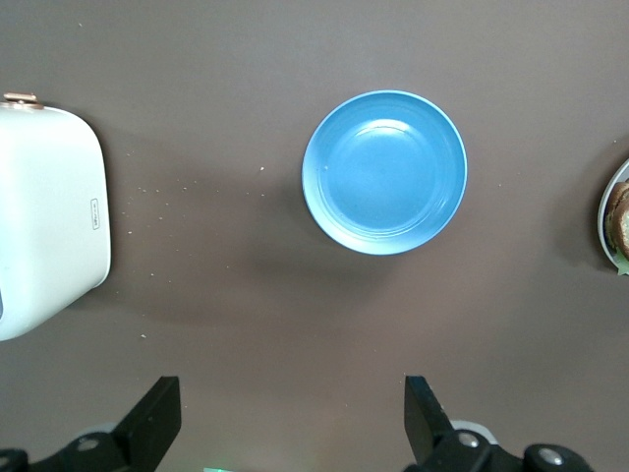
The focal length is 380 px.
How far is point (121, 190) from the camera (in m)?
0.49
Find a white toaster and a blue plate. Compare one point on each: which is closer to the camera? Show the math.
White toaster: at (55, 245), depth ≈ 38.8 cm
Blue plate: at (385, 169), depth ≈ 47.2 cm
Depths: 38.8 < 47.2
Answer: white toaster
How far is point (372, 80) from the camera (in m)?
0.45
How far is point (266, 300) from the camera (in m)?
0.54
